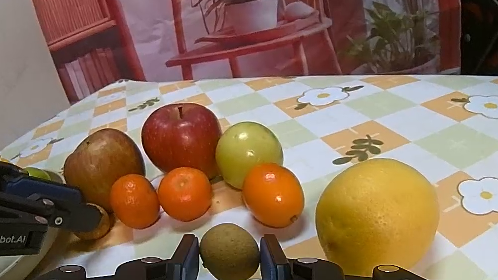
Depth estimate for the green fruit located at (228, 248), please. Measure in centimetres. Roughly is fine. 15 centimetres
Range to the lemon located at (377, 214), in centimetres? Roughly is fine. 15 centimetres
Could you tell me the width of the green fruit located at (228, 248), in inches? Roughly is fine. 1 inch
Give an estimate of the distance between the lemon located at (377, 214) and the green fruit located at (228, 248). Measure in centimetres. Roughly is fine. 7 centimetres
